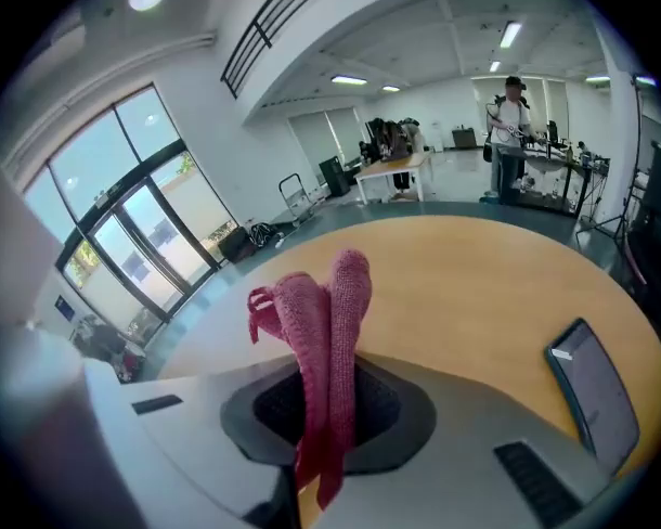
Seen from the camera, the cloth at 324,344 lies at a depth of 0.08m.
Comparing how far the point at 192,366 and the point at 331,227 are from the camera, the farther is the point at 331,227.
Seen from the camera, the point at 461,324 lies at a depth of 0.14m.
The range from the camera to the point at 281,171 is 3.74m.
From the lens, the point at 407,178 is about 3.10m away.
Comparing the point at 220,172 and the point at 466,183, the more distant object is the point at 220,172.
Between the point at 466,183 and the cloth at 324,344, the distance is 3.66m.
Measured point to point, the point at 461,324 and the point at 220,172 are 4.24m apart.
